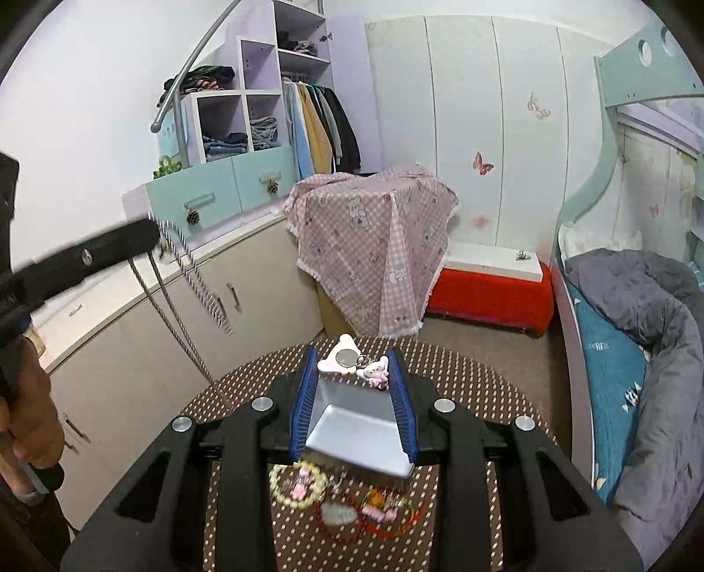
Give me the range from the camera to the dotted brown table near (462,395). ~332 mm.
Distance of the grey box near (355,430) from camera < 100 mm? No.
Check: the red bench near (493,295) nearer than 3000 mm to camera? Yes.
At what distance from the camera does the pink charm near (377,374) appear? ~112 mm.
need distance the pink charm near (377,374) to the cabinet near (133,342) ~795 mm.
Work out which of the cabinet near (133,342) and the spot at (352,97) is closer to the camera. The cabinet near (133,342).
